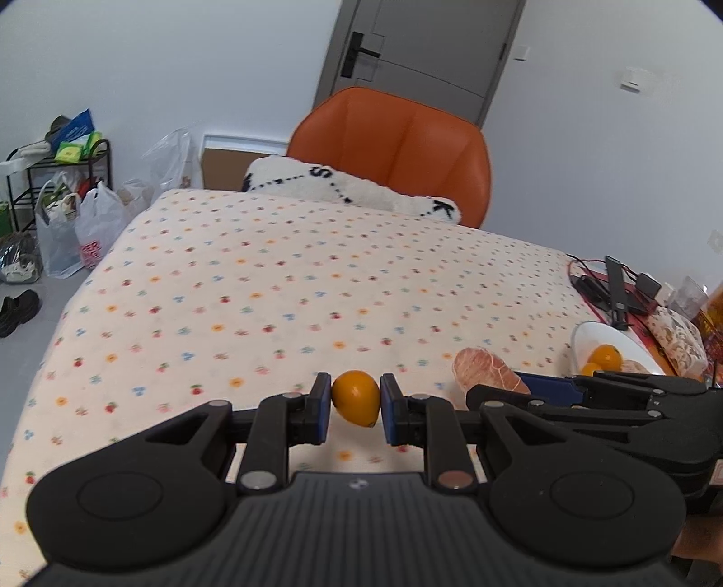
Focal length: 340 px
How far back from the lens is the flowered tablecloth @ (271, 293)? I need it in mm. approximately 270 mm
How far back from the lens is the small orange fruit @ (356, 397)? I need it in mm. approximately 143 mm
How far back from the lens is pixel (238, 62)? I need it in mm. approximately 1151 mm
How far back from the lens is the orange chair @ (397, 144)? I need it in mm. approximately 748 mm
